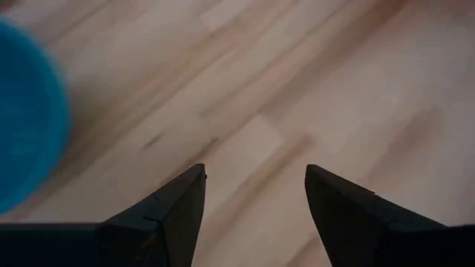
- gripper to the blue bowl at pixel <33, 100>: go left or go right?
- Left, I think.
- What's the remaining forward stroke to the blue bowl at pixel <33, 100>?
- The blue bowl at pixel <33, 100>: 12.2 cm.
